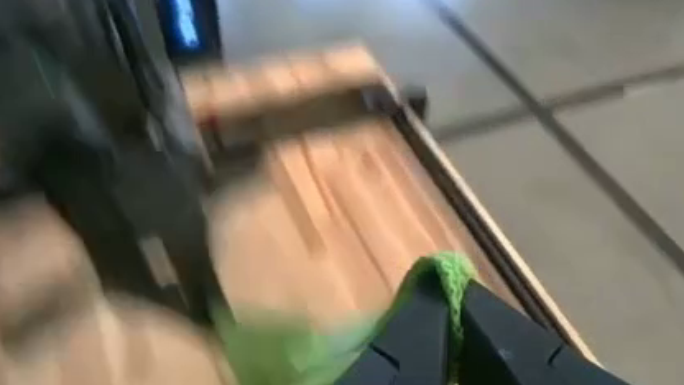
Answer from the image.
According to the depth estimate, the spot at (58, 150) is 0.299 m from the camera.
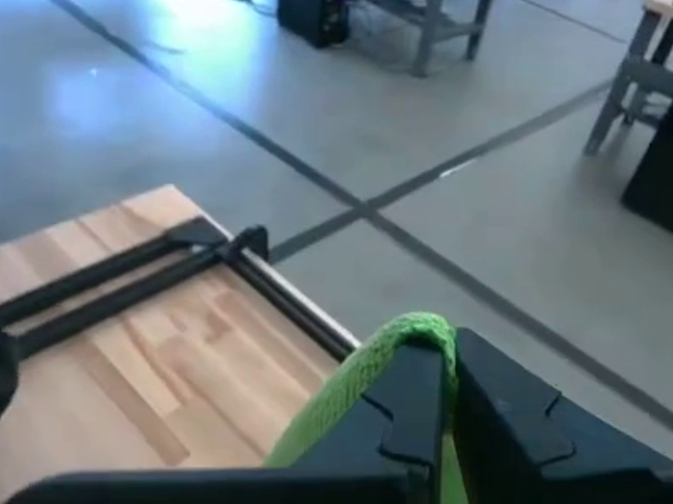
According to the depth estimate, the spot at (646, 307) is 2.068 m from the camera.
